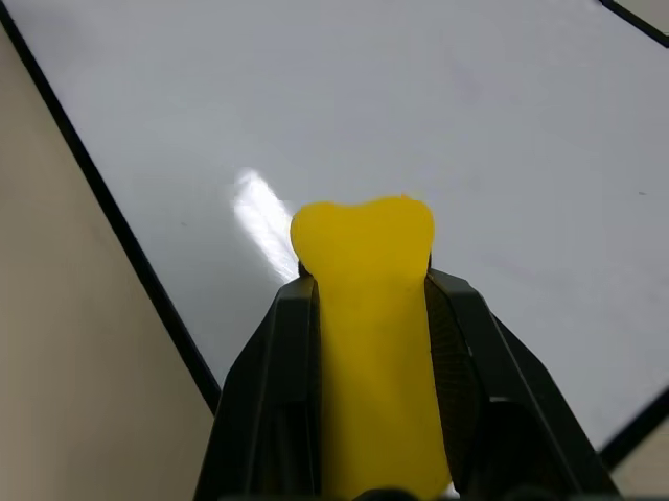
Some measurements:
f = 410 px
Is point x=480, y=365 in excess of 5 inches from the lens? No.
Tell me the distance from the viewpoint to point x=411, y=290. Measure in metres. Estimated at 0.094 metres.
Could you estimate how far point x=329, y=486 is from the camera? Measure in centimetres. Roughly 7.9 centimetres.
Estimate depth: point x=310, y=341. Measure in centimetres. I'd say 7.2 centimetres.
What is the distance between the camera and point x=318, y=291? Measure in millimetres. 95 millimetres or so.
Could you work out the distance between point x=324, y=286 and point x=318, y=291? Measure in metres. Approximately 0.002 metres.
